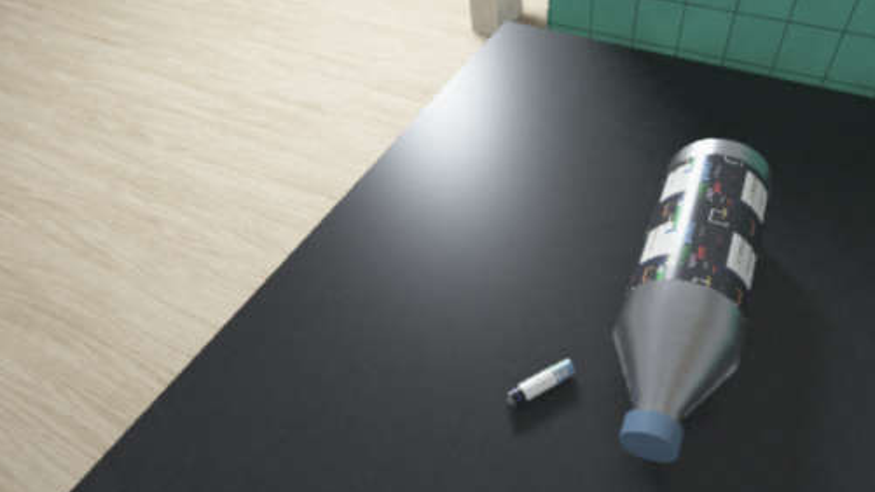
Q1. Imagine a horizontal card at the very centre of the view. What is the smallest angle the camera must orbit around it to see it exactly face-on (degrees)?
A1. 43 deg

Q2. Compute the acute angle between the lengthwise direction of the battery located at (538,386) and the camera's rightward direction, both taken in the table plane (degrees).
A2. 27 deg

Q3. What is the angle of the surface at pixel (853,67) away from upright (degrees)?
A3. 0 deg

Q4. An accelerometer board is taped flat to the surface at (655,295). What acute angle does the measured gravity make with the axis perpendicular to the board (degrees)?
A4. 30 deg

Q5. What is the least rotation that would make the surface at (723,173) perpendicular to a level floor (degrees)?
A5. 88 deg

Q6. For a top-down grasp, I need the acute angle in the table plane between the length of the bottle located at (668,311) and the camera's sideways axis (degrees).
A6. 65 deg

